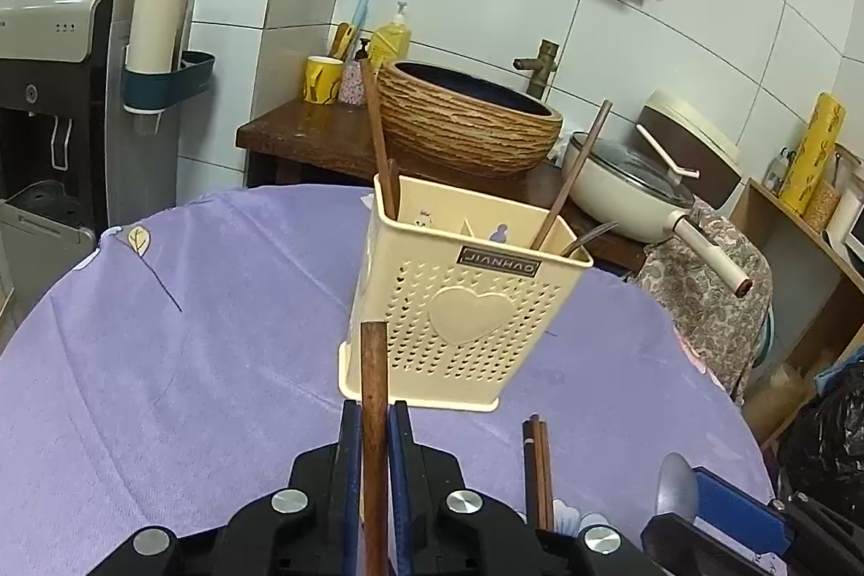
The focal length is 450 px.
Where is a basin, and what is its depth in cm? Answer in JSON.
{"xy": [468, 125], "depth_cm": 70.6}
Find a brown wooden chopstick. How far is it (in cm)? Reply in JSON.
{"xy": [374, 484], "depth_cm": 11.9}
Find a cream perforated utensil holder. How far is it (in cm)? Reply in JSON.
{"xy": [464, 308], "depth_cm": 28.1}
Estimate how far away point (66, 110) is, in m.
0.55
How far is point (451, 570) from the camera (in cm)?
6.6
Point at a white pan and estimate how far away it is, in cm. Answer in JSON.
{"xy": [636, 184], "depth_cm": 65.3}
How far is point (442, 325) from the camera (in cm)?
29.1
